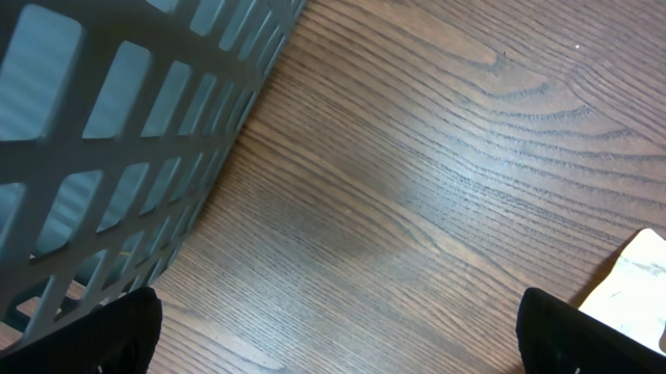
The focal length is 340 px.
[request] Work out how far the spot at pixel (x=562, y=155) is from the camera's viewpoint.
[1] 52 mm
[2] 232 mm
[3] 109 mm
[4] 24 mm
[reply] 2
[request] quick q: the spot at pixel (x=309, y=28) farther from cam than the spot at pixel (x=52, y=287)?
[1] No
[2] Yes
[reply] 2
[request] The spot at pixel (x=76, y=132) or the spot at pixel (x=272, y=225): which one is nearer the camera?
[1] the spot at pixel (x=76, y=132)
[2] the spot at pixel (x=272, y=225)
[reply] 1
[request] Depth reading at the spot at pixel (x=325, y=209)?
[1] 762 mm
[2] 253 mm
[3] 439 mm
[4] 146 mm
[reply] 2
[request] Depth to the spot at pixel (x=454, y=326), please.
[1] 255 mm
[2] 413 mm
[reply] 1
